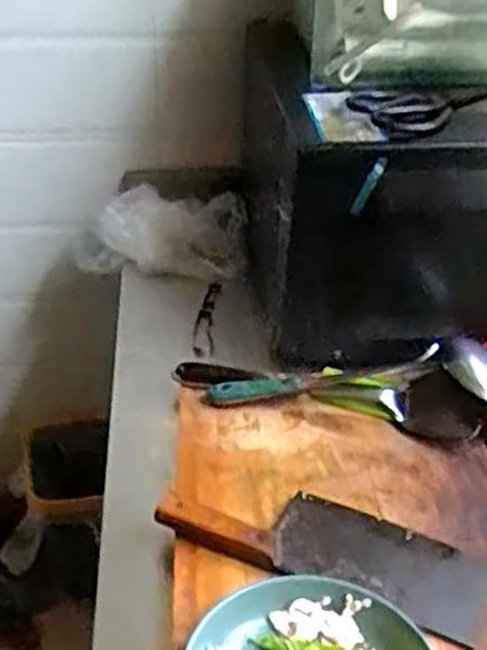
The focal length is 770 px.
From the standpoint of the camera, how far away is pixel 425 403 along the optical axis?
2.753 feet

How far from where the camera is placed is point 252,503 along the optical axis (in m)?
0.728

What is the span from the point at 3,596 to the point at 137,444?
2.626ft

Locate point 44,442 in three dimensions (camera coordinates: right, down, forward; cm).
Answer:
(-38.4, 22.8, 145.2)

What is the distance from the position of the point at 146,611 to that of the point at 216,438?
0.713 feet

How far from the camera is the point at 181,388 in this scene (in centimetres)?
85.6

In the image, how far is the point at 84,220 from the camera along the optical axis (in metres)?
1.270

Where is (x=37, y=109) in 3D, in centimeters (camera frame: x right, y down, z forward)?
(-29.6, -30.2, 113.7)

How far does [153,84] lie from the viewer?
1.162m

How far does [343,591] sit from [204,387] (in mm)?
313

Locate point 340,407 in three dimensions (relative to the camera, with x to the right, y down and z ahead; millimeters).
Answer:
(104, 92, 838)

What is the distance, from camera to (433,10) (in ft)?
2.827

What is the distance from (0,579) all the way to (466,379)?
1.007 m

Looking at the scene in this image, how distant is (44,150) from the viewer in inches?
46.44

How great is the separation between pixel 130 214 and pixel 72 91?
0.660 feet

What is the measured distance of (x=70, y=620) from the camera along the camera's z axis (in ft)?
4.498

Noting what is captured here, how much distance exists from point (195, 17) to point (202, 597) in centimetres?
80.5

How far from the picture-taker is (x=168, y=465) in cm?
76.6
